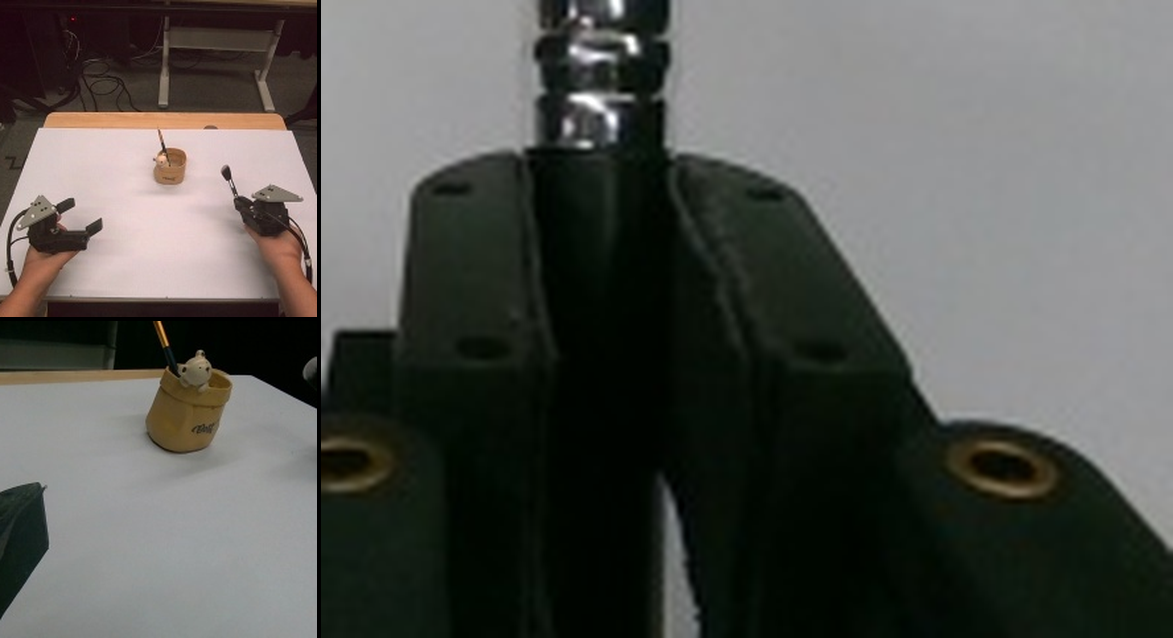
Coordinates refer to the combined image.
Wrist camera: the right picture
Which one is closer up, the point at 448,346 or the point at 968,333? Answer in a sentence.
Between the point at 448,346 and the point at 968,333, the one more in the foreground is the point at 448,346.
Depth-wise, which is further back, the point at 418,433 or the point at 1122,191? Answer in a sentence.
Looking at the point at 418,433 and the point at 1122,191, the one further back is the point at 1122,191.
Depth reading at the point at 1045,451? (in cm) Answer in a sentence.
The distance between the lens and the point at 1045,451 is 7.7 cm.
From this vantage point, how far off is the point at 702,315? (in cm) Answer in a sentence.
The point at 702,315 has a depth from the camera of 8.4 cm.
